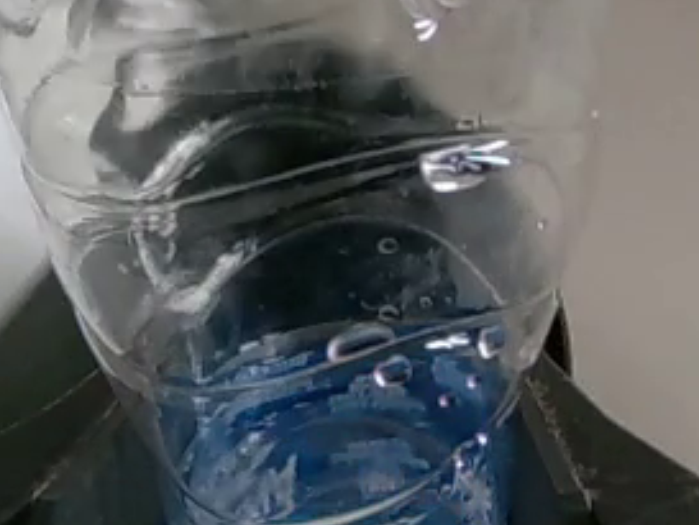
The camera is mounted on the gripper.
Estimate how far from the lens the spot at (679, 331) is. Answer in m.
0.815 m
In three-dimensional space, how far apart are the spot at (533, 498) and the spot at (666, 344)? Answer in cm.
77.0 cm
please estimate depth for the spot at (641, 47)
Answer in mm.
668 mm
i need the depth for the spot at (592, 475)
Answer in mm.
91 mm
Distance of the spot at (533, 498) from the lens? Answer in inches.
4.0 in
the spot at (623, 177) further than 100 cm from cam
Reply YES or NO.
NO
